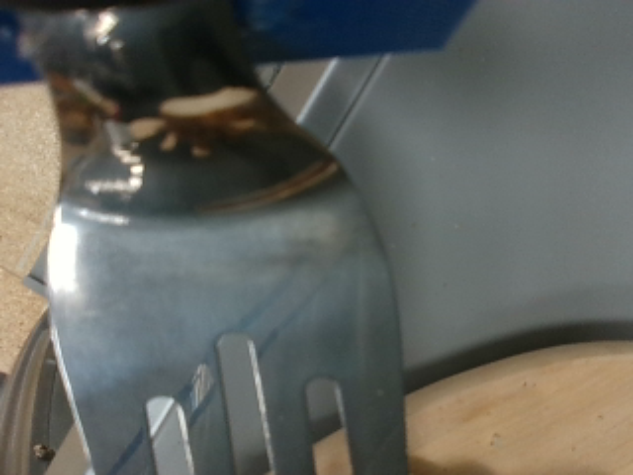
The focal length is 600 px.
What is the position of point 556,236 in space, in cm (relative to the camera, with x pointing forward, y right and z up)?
(14.6, 5.5, 0.0)

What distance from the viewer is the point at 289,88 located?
0.426 feet

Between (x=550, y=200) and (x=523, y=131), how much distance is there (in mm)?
18

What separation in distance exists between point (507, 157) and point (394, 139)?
0.027 m

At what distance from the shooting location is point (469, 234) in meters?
0.142

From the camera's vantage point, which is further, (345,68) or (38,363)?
(38,363)

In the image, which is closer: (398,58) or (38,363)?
(398,58)

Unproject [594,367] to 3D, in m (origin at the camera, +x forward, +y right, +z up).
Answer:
(0.134, 0.059, -0.029)

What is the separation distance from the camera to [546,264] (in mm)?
147

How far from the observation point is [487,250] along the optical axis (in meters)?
0.143

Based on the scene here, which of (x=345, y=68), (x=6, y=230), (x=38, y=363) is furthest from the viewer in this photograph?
(x=6, y=230)

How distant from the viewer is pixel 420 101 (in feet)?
0.439

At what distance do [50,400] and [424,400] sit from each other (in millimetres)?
148

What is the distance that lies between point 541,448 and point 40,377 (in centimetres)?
18.1

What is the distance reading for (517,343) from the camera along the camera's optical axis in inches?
5.85

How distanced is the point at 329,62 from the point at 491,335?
0.075 metres

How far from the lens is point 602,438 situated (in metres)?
0.137

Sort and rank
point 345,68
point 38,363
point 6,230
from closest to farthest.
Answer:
point 345,68 < point 38,363 < point 6,230

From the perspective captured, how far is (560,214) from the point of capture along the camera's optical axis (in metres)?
0.145

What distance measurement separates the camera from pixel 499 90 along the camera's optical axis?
13.6 centimetres

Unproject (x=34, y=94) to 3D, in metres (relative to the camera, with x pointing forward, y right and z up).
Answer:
(0.345, -0.165, 0.080)

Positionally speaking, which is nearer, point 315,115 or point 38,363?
point 315,115

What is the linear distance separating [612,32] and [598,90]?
0.043ft
